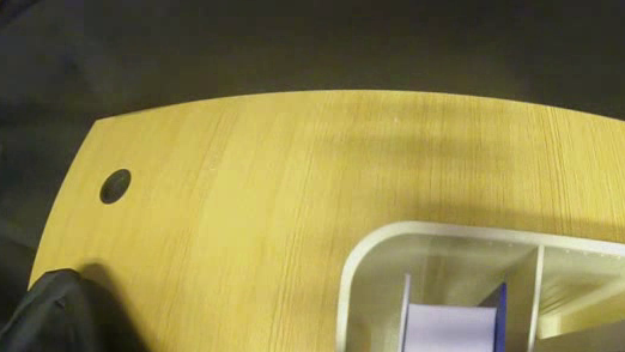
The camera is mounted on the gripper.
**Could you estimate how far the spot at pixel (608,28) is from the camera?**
22.1 centimeters

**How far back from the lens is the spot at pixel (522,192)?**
34.4 centimeters

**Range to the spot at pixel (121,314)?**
36.6 centimeters

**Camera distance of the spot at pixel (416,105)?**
43.3 centimeters

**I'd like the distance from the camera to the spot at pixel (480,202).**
34.7 centimeters

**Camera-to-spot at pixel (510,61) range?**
32.7 centimeters

